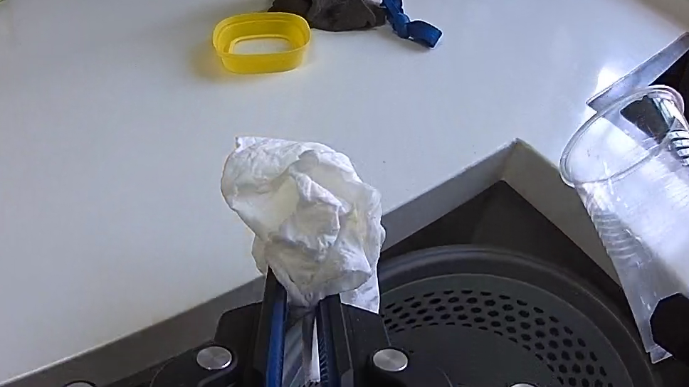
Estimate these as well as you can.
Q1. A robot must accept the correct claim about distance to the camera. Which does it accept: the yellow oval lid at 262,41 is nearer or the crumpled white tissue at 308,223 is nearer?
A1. the crumpled white tissue is nearer

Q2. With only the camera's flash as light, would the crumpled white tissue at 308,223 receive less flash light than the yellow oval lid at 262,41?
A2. no

